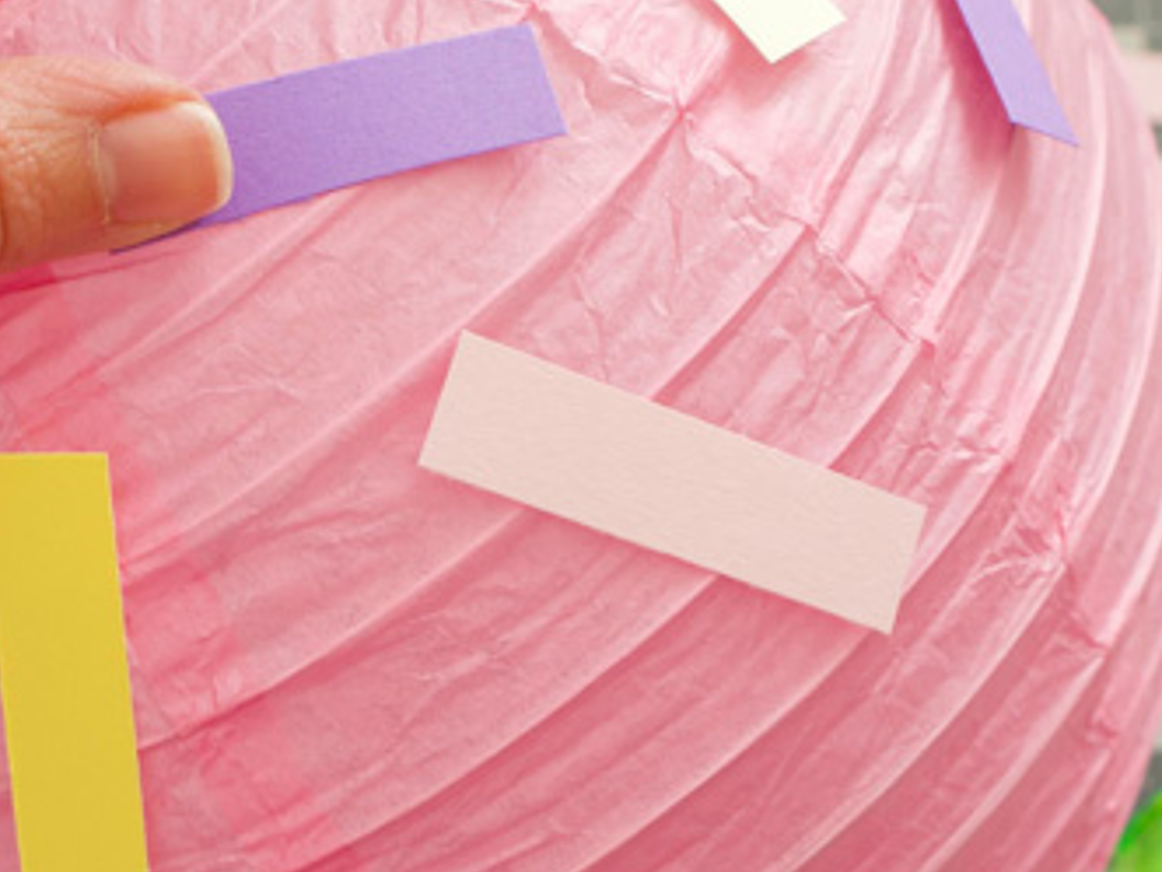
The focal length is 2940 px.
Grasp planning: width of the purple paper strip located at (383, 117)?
I'd put it at 0.013 m.

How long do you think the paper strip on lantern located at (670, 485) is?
I make the paper strip on lantern located at (670, 485) about 0.055 m.

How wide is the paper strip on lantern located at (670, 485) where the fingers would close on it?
0.014 m

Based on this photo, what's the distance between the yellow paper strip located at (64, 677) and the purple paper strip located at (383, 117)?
It comes to 0.070 m.

